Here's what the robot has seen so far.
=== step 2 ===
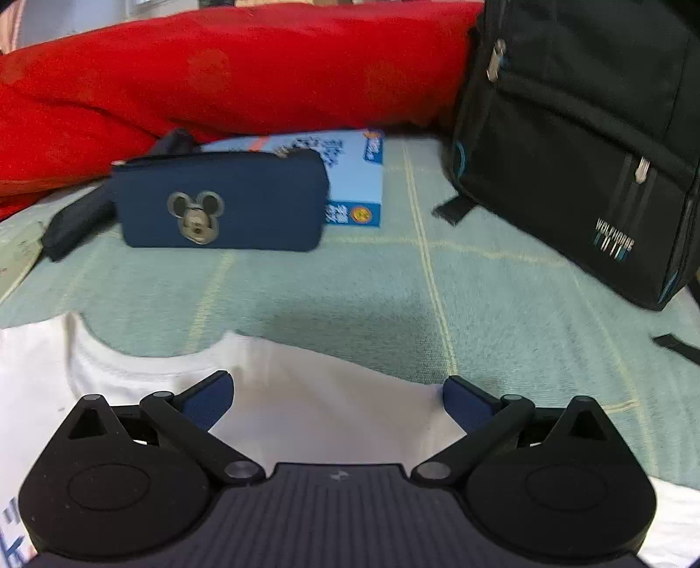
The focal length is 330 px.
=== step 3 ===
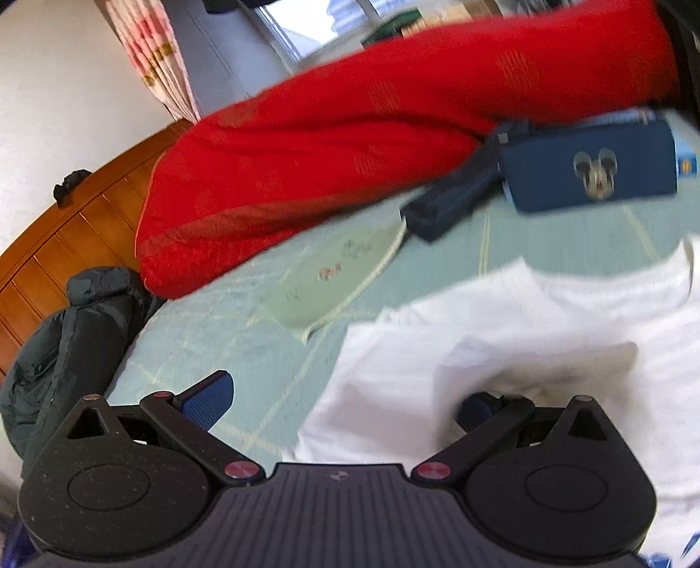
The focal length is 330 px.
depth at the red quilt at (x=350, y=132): 19 inches
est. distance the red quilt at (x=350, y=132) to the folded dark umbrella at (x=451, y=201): 10 inches
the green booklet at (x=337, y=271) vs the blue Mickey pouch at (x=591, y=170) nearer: the blue Mickey pouch
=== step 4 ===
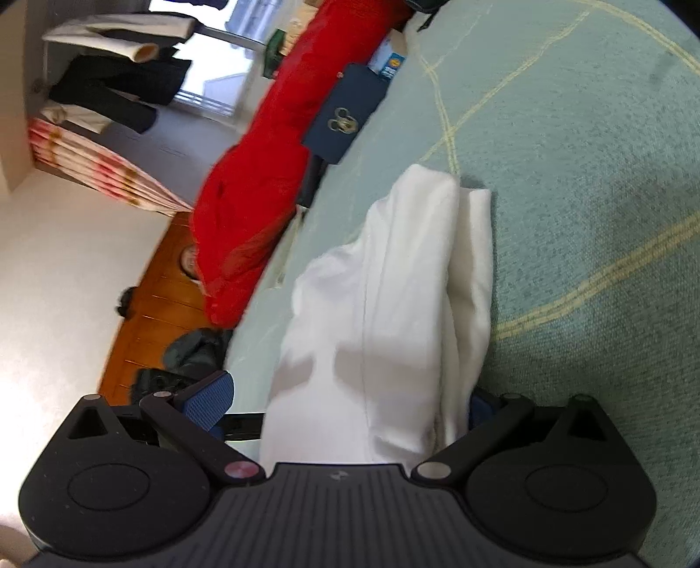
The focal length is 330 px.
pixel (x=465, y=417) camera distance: 4 inches
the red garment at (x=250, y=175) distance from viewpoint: 33 inches
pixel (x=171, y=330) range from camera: 56 inches
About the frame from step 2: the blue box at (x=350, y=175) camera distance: 11 inches
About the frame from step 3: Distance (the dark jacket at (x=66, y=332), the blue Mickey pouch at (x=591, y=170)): 37 inches
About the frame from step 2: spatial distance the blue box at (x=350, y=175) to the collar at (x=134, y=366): 9 inches
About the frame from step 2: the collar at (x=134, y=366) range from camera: 7 inches
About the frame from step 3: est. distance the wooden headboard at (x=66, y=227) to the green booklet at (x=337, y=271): 43 inches
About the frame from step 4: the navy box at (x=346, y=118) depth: 19 inches
